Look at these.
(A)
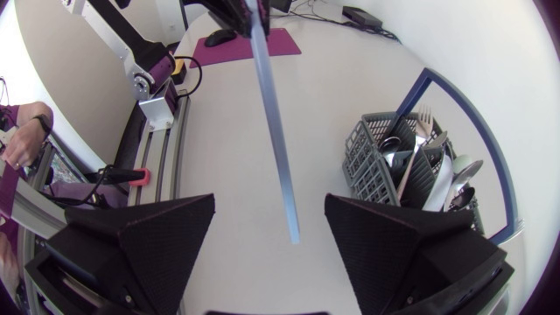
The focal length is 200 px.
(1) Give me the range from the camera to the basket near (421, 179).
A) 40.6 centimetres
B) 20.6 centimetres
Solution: B)
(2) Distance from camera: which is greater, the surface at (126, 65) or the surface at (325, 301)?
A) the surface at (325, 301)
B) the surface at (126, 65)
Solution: B)
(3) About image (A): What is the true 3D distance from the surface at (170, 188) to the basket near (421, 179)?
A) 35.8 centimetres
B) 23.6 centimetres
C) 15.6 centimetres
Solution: A)
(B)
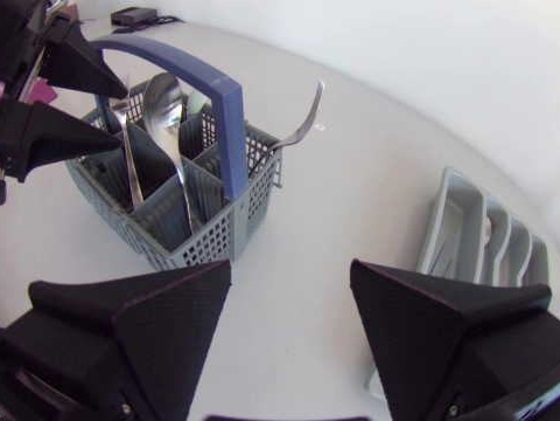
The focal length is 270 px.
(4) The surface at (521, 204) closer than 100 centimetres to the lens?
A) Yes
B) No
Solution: A)
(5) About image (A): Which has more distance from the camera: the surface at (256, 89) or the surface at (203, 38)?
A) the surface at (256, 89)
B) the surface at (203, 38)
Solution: B)
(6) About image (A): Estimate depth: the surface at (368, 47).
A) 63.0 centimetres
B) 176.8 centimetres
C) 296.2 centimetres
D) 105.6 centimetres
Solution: A)
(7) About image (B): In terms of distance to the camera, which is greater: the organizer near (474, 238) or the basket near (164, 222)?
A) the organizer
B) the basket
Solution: A)
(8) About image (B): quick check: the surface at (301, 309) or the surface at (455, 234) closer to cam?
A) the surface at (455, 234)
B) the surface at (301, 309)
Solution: B)
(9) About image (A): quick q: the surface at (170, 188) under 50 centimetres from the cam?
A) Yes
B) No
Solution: A)
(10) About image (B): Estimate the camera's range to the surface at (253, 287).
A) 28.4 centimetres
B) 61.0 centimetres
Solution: A)
